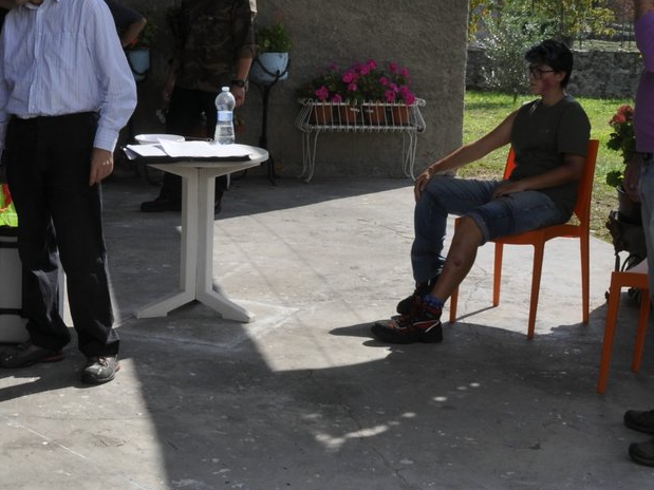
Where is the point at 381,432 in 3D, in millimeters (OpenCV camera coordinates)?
(184, 642, 4713)

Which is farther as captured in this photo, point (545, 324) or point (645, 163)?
point (545, 324)

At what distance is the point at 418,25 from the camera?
11.1 meters

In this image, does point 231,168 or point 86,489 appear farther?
point 231,168

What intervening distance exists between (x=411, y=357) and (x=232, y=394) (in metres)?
0.95

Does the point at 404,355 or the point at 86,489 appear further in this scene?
the point at 404,355

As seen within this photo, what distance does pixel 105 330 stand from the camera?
5168mm

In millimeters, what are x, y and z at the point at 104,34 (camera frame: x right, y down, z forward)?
(-822, -779, 4922)

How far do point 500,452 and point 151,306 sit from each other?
2111 millimetres

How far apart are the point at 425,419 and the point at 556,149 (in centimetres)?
156

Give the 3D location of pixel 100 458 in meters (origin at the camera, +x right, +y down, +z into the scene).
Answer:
(-0.72, 0.68, 4.29)

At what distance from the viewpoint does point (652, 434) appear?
4.79 metres

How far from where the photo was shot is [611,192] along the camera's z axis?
10.9 meters

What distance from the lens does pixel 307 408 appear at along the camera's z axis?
494 centimetres

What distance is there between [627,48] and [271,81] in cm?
1032

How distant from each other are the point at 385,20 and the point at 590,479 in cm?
723

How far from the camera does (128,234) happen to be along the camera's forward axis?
26.8 ft

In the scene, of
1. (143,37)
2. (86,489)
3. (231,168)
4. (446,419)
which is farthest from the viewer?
(143,37)

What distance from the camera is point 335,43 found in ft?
36.2

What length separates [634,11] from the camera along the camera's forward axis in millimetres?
4462

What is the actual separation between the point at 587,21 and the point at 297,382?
16.4 meters

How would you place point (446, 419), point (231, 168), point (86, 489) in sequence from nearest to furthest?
point (86, 489)
point (446, 419)
point (231, 168)

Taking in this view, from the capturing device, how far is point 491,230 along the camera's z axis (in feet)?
19.1
